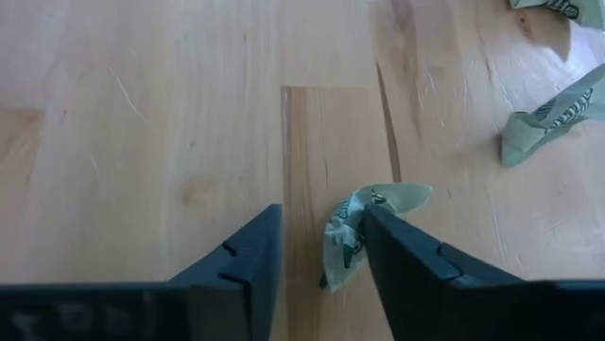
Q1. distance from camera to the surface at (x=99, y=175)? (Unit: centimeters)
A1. 10.8cm.

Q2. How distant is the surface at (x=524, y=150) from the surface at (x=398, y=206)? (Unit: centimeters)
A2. 6.3cm.

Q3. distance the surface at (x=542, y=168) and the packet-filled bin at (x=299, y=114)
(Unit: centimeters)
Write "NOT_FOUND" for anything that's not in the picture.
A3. NOT_FOUND

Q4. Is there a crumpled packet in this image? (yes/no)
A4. Yes.

